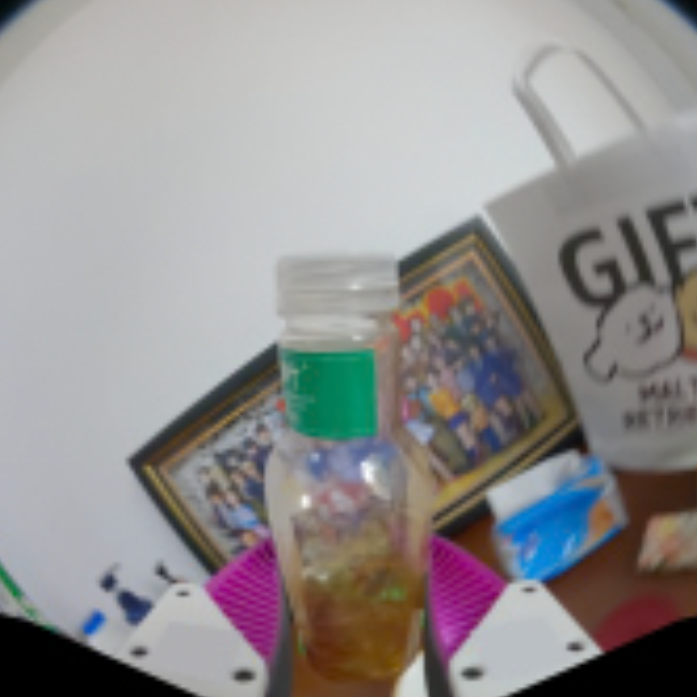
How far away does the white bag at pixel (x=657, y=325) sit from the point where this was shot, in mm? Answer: Depth: 244 mm.
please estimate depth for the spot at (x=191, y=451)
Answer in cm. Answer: 46.5 cm.
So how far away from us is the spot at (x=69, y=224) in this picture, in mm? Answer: Estimated at 464 mm.
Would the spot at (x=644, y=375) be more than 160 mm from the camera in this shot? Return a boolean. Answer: True
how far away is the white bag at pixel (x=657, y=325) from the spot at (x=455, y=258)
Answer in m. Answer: approx 0.272 m
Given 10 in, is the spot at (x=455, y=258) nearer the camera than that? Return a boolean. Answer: False
